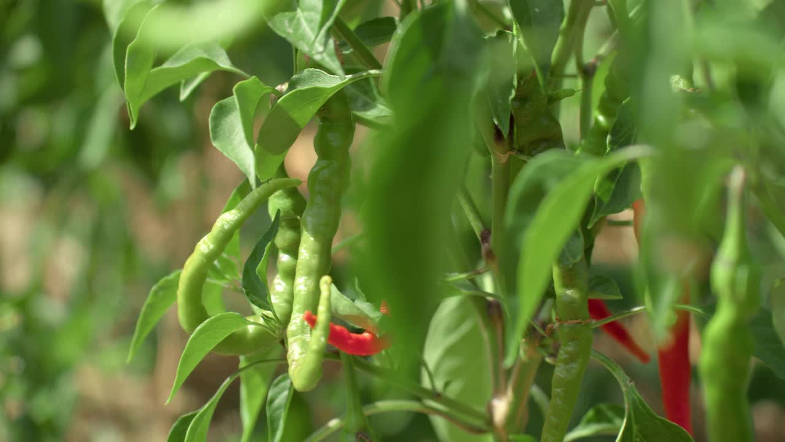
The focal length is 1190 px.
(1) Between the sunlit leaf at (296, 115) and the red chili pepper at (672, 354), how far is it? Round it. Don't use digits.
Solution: Twenty-four centimetres.
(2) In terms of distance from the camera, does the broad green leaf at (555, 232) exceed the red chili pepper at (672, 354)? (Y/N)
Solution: N.
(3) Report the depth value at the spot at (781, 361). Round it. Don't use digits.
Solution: Fifty-five centimetres.
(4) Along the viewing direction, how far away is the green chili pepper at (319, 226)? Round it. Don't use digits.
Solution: Fifty-two centimetres.
